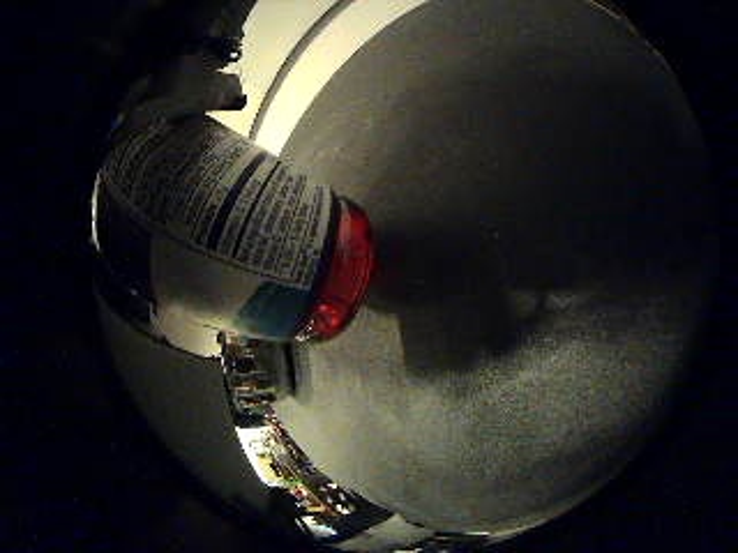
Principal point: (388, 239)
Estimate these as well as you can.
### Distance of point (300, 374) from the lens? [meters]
0.139 meters

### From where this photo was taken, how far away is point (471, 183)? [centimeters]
7.3 centimeters

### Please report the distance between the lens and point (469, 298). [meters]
0.064 meters

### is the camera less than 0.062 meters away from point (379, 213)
No

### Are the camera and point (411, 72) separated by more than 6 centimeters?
Yes

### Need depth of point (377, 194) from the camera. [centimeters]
11.2 centimeters

